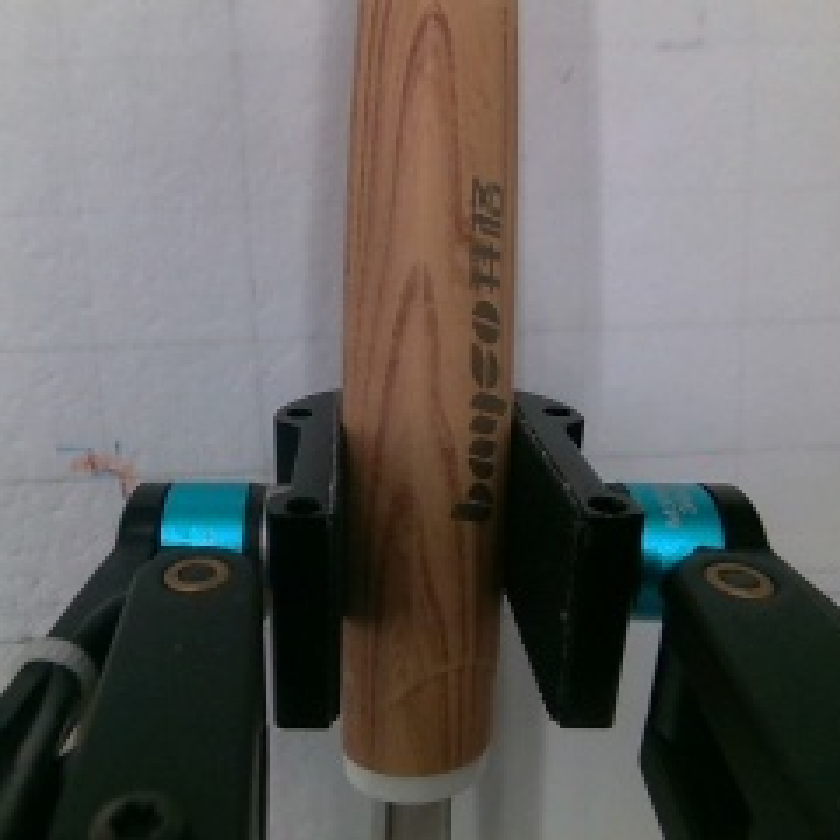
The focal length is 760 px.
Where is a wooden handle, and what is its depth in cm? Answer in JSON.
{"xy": [432, 236], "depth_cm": 7.8}
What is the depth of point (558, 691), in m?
0.076
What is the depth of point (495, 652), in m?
0.087
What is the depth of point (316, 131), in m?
0.106
